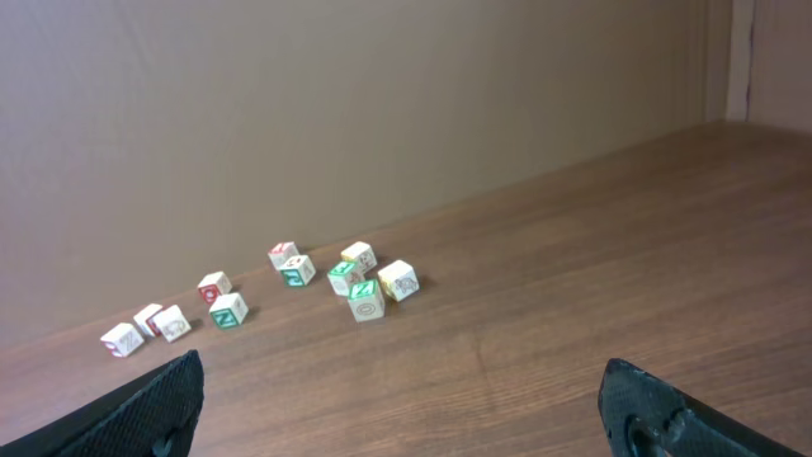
<question>Find: distance between gripper tips and the mostly plain white cube @ x=396, y=274. Use centimetres.</question>
<answer>34.8 centimetres.</answer>
